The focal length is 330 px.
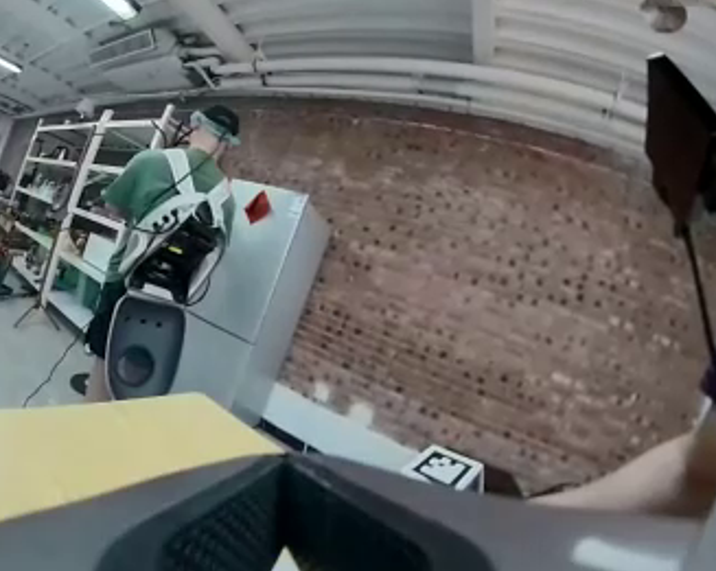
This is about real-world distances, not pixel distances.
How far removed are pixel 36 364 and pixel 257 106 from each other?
263.6 centimetres

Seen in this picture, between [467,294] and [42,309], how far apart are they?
3349mm

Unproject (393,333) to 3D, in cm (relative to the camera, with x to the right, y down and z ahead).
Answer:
(21.9, 29.5, 205.8)

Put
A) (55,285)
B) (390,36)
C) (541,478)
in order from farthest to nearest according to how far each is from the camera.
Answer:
(55,285)
(390,36)
(541,478)

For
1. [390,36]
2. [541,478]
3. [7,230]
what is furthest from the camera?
[7,230]

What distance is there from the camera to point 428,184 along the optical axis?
212.7cm

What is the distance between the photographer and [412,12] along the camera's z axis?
177.3cm

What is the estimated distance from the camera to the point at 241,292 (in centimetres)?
166.2

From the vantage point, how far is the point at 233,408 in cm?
164.9

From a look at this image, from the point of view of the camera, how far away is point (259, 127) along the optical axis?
2519 mm

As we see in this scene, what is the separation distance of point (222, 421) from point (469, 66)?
207.2 cm

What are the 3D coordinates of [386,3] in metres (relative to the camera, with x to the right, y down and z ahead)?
(0.267, -1.749, 1.748)

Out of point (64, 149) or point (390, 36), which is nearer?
point (390, 36)

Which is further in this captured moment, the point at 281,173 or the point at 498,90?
the point at 281,173

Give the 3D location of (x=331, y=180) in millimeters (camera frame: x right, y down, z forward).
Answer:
(-169, -746, 2296)

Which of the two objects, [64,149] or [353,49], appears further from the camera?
[64,149]

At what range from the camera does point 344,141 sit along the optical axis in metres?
2.313

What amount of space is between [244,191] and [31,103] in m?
5.751

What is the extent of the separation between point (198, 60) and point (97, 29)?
137.1 centimetres

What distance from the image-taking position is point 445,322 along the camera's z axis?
199.3 cm

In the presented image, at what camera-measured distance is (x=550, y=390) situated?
5.902 ft

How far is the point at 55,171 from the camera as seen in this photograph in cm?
281.0

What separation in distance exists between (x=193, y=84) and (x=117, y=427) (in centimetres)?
328.1
